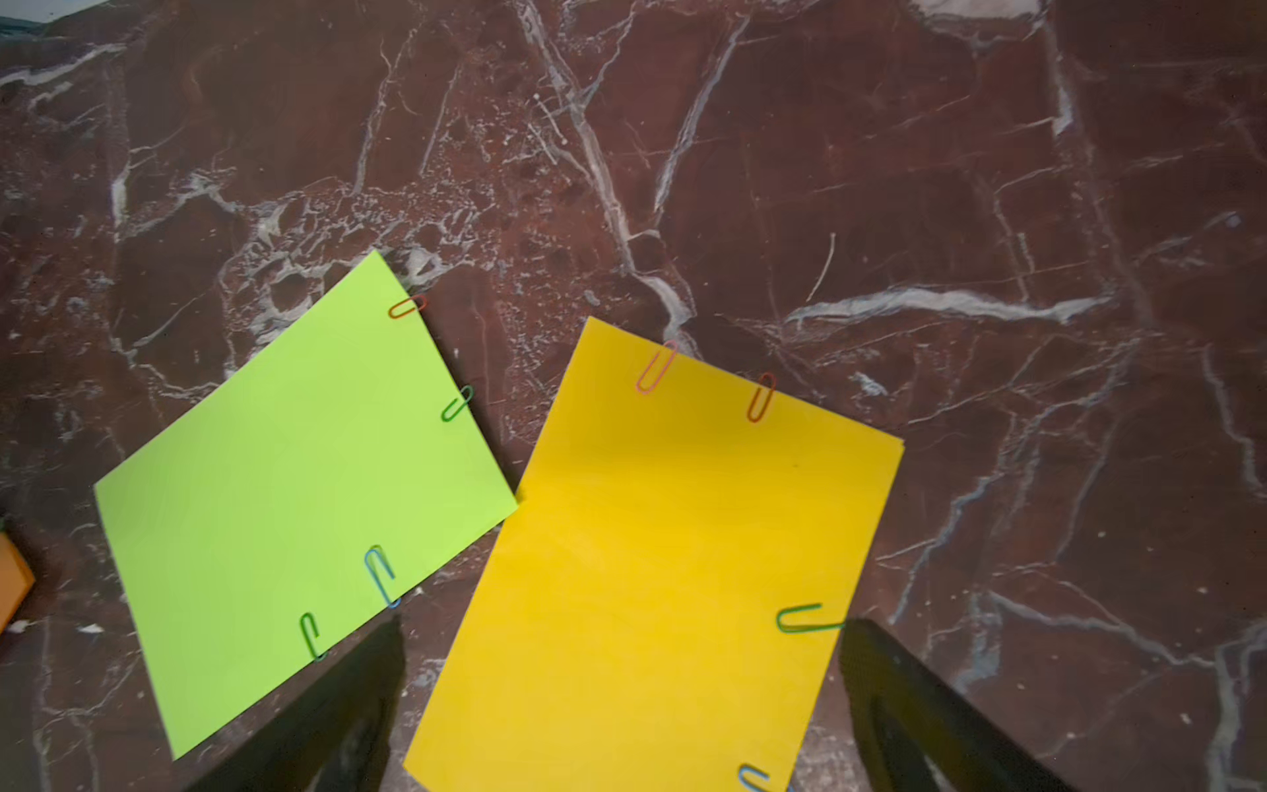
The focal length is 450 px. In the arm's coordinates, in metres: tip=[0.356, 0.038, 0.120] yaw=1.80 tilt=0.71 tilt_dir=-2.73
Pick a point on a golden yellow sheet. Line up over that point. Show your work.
Golden yellow sheet: at (650, 548)
Going straight down, the gripper lands at: (660, 570)
Gap right in the picture ≈ -0.004 m
Gap up in the picture ≈ 0.009 m
Picture right, in the arm's axes = (cos(yaw), sin(yaw)) = (cos(1.80), sin(1.80)) = (-0.227, 0.974)
Picture up, in the arm's axes = (-sin(yaw), cos(yaw)) = (-0.974, -0.227)
Move = gap right × picture right + gap up × picture up = -0.004 × (-0.227, 0.974) + 0.009 × (-0.974, -0.227) = (-0.008, -0.006) m
Target = tip + move = (0.356, 0.038) + (-0.008, -0.006) = (0.348, 0.032) m
Length of the move = √((-0.008)² + (-0.006)²) = 0.010 m
Lined up before the move (within 0.02 m)? 0.010 < 0.02, so yes
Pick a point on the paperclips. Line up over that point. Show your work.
Paperclips: at (406, 306)
Going straight down, the gripper lands at: (660, 570)
Gap right in the picture ≈ -0.137 m
Gap up in the picture ≈ 0.123 m
Picture right, in the arm's axes = (cos(yaw), sin(yaw)) = (cos(1.80), sin(1.80)) = (-0.227, 0.974)
Picture up, in the arm's axes = (-sin(yaw), cos(yaw)) = (-0.974, -0.227)
Move = gap right × picture right + gap up × picture up = -0.137 × (-0.227, 0.974) + 0.123 × (-0.974, -0.227) = (-0.089, -0.161) m
Target = tip + move = (0.356, 0.038) + (-0.089, -0.161) = (0.267, -0.123) m
Length of the move = √((-0.089)² + (-0.161)²) = 0.184 m
Lined up before the move (within 0.02 m)? 0.184 ≥ 0.02, so no
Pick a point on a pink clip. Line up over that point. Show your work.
Pink clip: at (656, 367)
Going straight down, the gripper lands at: (660, 570)
Gap right in the picture ≈ -0.001 m
Gap up in the picture ≈ 0.087 m
Picture right, in the arm's axes = (cos(yaw), sin(yaw)) = (cos(1.80), sin(1.80)) = (-0.227, 0.974)
Picture up, in the arm's axes = (-sin(yaw), cos(yaw)) = (-0.974, -0.227)
Move = gap right × picture right + gap up × picture up = -0.001 × (-0.227, 0.974) + 0.087 × (-0.974, -0.227) = (-0.085, -0.021) m
Target = tip + move = (0.356, 0.038) + (-0.085, -0.021) = (0.271, 0.017) m
Length of the move = √((-0.085)² + (-0.021)²) = 0.088 m
Lined up before the move (within 0.02 m)? 0.088 ≥ 0.02, so no
